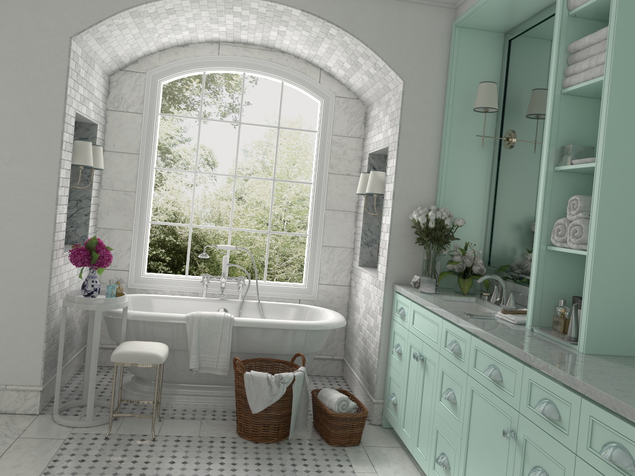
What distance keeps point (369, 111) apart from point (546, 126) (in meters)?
2.67

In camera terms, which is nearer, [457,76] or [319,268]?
[457,76]

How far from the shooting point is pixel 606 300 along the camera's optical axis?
96.5 inches

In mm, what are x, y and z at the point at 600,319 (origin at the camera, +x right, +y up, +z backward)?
(1262, -467, -2450)

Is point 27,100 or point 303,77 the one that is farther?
point 303,77

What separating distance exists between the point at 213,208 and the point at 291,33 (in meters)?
6.00

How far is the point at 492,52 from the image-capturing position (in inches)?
173

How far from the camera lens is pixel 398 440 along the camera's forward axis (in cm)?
412

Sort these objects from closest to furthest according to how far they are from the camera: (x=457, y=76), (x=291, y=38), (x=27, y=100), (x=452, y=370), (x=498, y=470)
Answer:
1. (x=498, y=470)
2. (x=452, y=370)
3. (x=27, y=100)
4. (x=457, y=76)
5. (x=291, y=38)

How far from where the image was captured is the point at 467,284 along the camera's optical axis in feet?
13.0

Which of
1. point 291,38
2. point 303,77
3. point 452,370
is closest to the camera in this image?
point 452,370

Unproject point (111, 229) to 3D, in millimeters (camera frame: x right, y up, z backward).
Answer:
(-1951, -134, -5199)

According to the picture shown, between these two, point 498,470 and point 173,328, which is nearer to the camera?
point 498,470

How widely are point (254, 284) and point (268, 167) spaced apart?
5336 mm

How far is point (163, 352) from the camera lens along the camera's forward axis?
385 cm

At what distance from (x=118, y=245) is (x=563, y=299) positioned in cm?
396

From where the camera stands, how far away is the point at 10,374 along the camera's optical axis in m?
3.96

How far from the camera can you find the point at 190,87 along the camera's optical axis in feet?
33.6

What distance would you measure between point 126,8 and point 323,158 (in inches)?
89.6

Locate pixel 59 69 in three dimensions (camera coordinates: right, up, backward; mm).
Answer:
(-1858, 1052, -3961)

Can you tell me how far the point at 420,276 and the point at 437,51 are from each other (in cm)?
180

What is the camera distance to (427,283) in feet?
13.0

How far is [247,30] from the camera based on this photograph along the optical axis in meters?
4.94
